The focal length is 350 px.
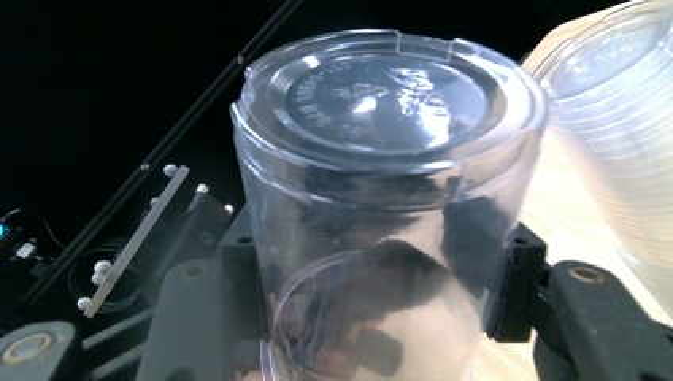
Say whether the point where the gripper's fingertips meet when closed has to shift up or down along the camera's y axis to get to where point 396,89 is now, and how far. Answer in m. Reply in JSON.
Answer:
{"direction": "up", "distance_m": 0.029}

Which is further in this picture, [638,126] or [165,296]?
[638,126]

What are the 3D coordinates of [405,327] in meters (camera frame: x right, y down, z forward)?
(0.014, 0.028, 0.070)

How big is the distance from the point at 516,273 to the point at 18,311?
1265 mm

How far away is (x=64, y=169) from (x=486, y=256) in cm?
114.6

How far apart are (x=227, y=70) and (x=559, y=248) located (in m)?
1.01

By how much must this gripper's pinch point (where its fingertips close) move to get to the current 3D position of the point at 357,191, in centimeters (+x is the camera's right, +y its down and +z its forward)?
(-0.5, -0.6, -5.5)

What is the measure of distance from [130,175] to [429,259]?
1.10 meters

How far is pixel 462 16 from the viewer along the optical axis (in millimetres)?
1169

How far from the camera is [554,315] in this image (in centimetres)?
7.1

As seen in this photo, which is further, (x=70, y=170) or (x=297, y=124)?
(x=70, y=170)

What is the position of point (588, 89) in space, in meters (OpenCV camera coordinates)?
(0.088, -0.035, 0.120)

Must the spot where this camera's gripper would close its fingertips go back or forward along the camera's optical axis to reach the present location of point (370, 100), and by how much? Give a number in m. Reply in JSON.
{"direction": "back", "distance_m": 0.039}

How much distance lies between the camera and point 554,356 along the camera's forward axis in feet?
0.23

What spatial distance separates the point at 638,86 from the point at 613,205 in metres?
0.05

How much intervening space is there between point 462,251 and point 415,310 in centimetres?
1.5

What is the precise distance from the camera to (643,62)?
10.9cm

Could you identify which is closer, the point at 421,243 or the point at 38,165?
the point at 421,243

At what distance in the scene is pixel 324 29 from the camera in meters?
1.12

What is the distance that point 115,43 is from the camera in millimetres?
931

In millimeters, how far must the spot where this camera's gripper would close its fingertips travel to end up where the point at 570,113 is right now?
88

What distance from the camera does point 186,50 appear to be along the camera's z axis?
1.01 m

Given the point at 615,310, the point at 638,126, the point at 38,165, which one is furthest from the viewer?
the point at 38,165

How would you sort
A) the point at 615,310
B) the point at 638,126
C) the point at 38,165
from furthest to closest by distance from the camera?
the point at 38,165, the point at 638,126, the point at 615,310

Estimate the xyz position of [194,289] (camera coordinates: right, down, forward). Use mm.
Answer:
(-27, 19, 66)

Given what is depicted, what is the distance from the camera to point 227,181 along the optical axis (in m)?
1.09

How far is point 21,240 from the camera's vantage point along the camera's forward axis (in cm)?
90.9
